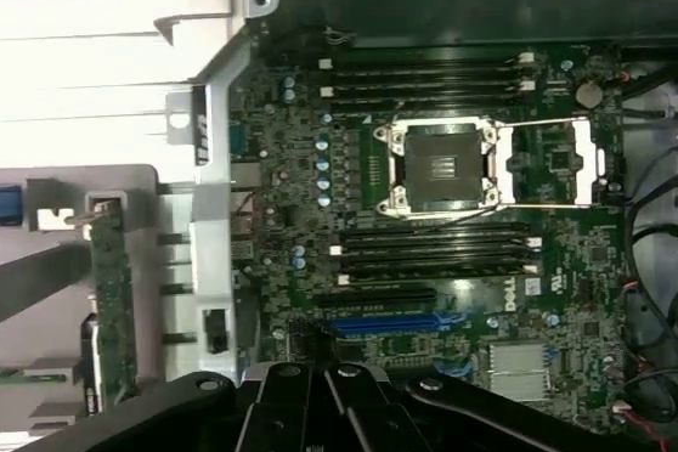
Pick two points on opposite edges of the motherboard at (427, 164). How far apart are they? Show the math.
Real size ≈ 24.0 cm
Edge pixels: (427, 49), (427, 365)
Size in the image = 365 - 49 = 316 px
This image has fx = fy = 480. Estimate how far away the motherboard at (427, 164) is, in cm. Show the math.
Distance from the camera = focal length * real size / size in the image = 480 * 24.0 / 316 = 36.5 cm
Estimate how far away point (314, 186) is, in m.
0.359
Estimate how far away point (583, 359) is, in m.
0.369
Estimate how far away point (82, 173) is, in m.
0.370
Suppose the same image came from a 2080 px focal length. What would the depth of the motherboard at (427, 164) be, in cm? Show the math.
Distance from the camera = focal length * real size / size in the image = 2080 * 24.0 / 316 = 158.0 cm
